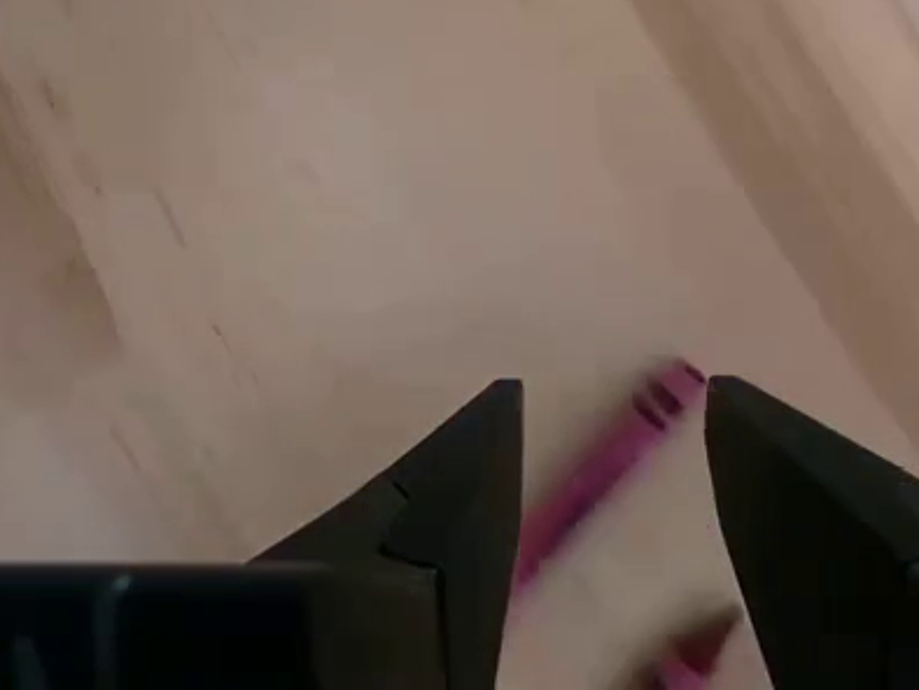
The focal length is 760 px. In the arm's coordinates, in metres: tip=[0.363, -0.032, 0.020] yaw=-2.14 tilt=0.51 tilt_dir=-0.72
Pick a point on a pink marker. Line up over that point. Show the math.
Pink marker: pixel (668, 395)
Where the gripper would land: (597, 398)
Error right in the image ≈ 0.013 m
Error up in the image ≈ 0.001 m
Image right, in the arm's axes = (cos(yaw), sin(yaw)) = (cos(-2.14), sin(-2.14)) = (-0.539, -0.842)
Image up, in the arm's axes = (-sin(yaw), cos(yaw)) = (0.842, -0.539)
Move = error right * image right + error up * image up = 0.013 * (-0.539, -0.842) + 0.001 * (0.842, -0.539) = (-0.006, -0.011) m
Goal = tip + move = (0.363, -0.032) + (-0.006, -0.011) = (0.357, -0.043) m
Distance to move = sqrt((-0.006)^2 + (-0.011)^2) = 0.013 m
Lined up to begin with (within 0.02 m)? 0.013 < 0.02, so yes
